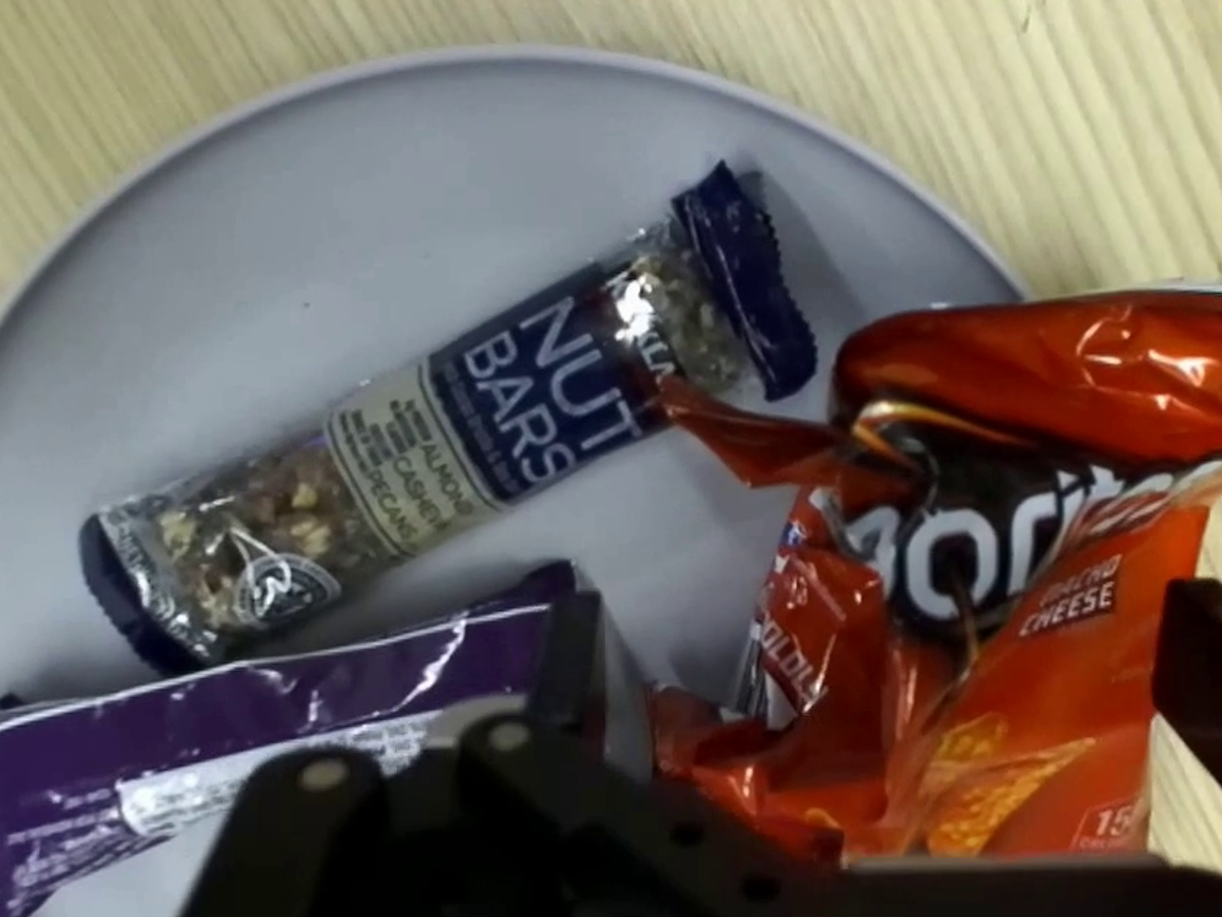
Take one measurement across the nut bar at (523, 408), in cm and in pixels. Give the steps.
True size ≈ 15.7 cm
Opposite edges: (122, 632), (778, 267)
Size in pixels = √((778 − 122)² + (632 − 267)²) = 751 px
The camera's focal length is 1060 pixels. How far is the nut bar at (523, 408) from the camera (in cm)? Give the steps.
Distance = focal length × true size / size in pixels = 1060 × 15.7 / 751 = 22.2 cm
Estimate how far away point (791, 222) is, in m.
0.214
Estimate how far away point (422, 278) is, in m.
0.219
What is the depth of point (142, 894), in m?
0.246
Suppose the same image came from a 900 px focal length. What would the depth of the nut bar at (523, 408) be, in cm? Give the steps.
Distance = focal length × true size / size in pixels = 900 × 15.7 / 751 = 18.8 cm
